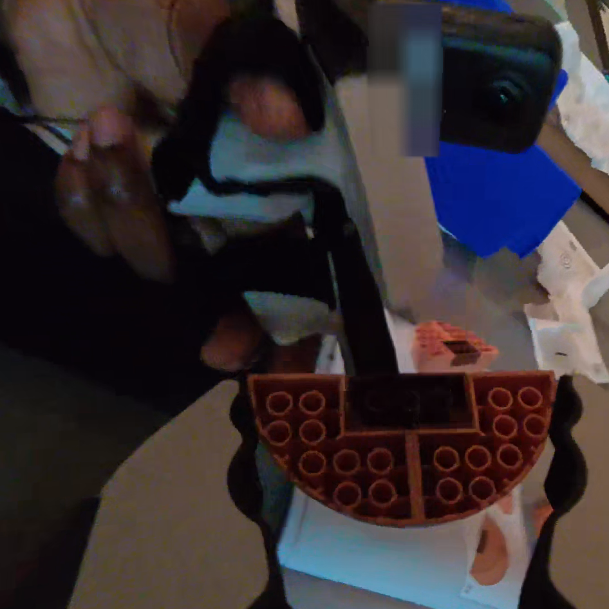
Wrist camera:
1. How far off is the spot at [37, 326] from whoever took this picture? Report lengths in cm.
24.8 centimeters.
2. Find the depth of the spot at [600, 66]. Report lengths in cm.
It's roughly 90.6 centimeters from the lens.
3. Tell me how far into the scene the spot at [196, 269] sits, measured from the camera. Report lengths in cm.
Maybe 19.7 centimeters.
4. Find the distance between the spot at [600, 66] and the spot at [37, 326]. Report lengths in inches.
Around 39.0 inches.
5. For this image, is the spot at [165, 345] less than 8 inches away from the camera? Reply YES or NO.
NO
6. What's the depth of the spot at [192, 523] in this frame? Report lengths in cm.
That's 8.1 centimeters.
